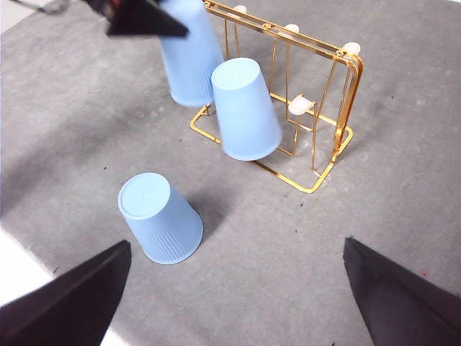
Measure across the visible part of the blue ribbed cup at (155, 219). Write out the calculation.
Physical size ≈ 6.6 cm
Opposite edges: (133, 233), (186, 201)
Size in pixels = √((186 - 133)² + (233 - 201)²) = 62 px
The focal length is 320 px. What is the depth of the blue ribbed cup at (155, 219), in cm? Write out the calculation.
Depth = focal length × physical size / size in pixels = 320 × 6.6 / 62 = 34.1 cm
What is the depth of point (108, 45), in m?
0.665
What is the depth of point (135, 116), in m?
0.553
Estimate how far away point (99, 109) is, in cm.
57.1
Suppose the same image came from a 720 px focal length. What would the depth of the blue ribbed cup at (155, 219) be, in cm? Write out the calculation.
Depth = focal length × physical size / size in pixels = 720 × 6.6 / 62 = 76.6 cm
